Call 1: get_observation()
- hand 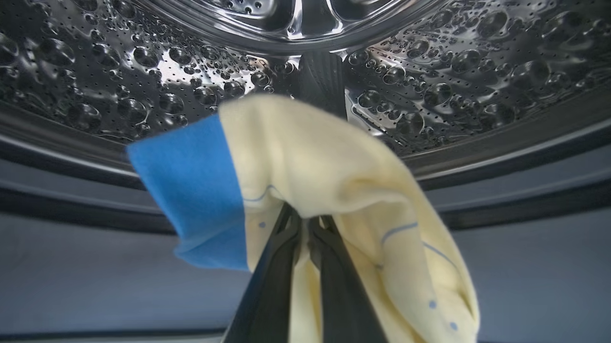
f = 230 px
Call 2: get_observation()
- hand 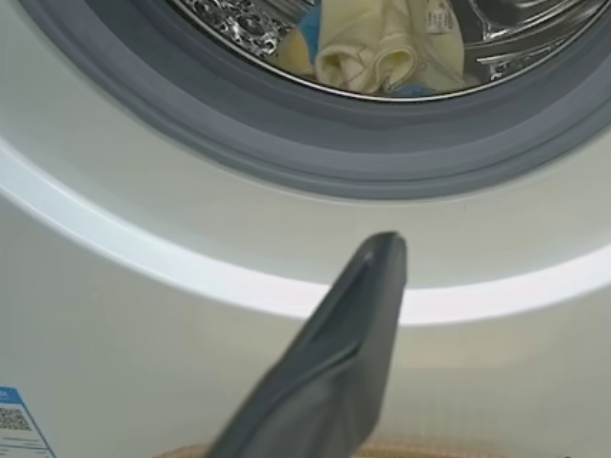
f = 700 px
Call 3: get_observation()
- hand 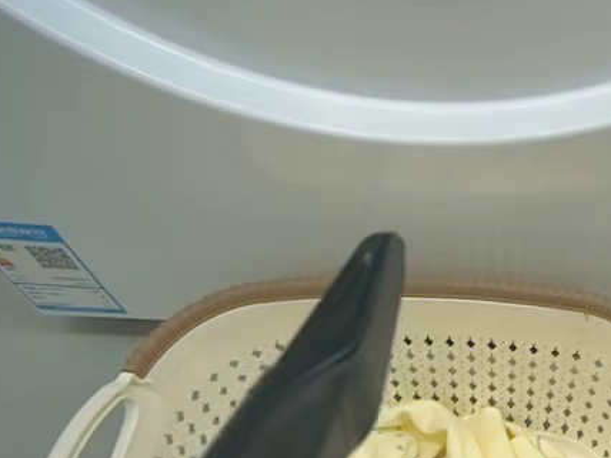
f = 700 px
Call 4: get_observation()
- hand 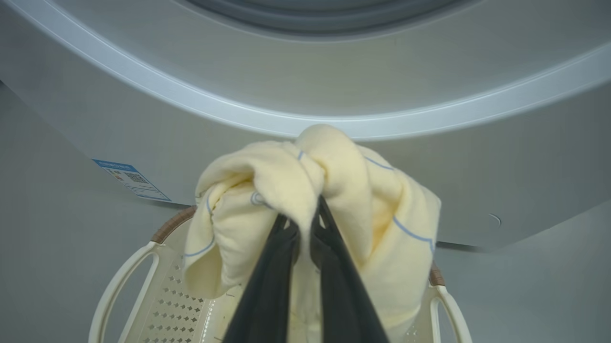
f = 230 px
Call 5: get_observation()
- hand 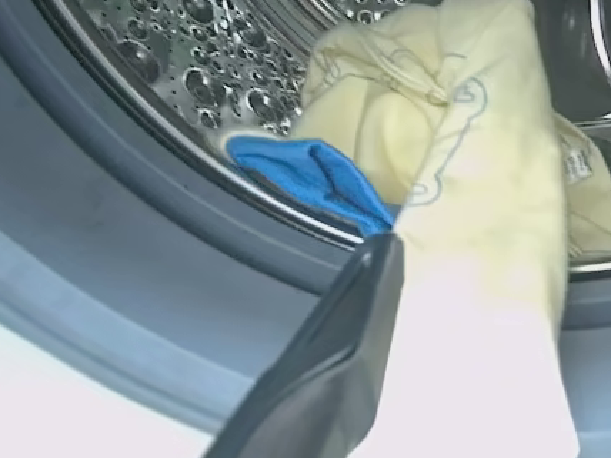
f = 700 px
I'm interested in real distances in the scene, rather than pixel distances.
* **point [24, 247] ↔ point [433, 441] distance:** 4.5 inches.
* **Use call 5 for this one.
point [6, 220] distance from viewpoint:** 8.1 inches.
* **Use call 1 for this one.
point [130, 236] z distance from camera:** 5.4 inches.
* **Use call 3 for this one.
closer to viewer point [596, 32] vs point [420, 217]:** Point [596, 32].
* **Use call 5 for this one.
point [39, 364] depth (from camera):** 9.0 inches.
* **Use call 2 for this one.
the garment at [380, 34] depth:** 17.6 inches.
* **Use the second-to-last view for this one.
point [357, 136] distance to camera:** 7.6 inches.
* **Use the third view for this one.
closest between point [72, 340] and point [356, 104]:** Point [356, 104].
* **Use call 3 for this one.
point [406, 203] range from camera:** 14.8 inches.
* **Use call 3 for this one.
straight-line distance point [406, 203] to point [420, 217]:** 0.5 inches.
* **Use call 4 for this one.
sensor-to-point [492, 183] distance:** 8.5 inches.
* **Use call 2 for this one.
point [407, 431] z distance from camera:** 19.1 inches.
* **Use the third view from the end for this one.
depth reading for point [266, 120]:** 13.5 inches.
